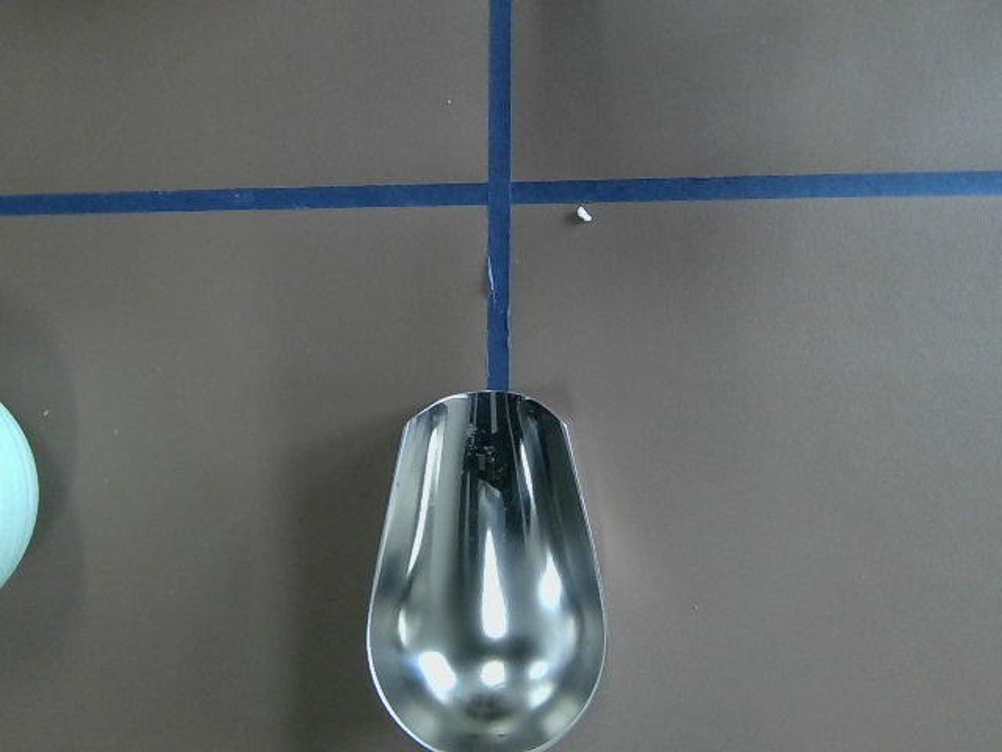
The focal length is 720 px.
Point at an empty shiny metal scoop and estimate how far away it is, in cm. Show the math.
Pixel: (486, 578)
Endpoints: (376, 571), (597, 571)
Span in pixels = 597 − 376 = 221 px
Actual span ≈ 9.4 cm
Distance = focal length × actual span ÷ span in pixels = 720 × 9.4 ÷ 221 = 30.6 cm
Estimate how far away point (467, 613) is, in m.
0.31
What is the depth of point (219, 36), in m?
0.34
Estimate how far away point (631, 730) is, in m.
0.33
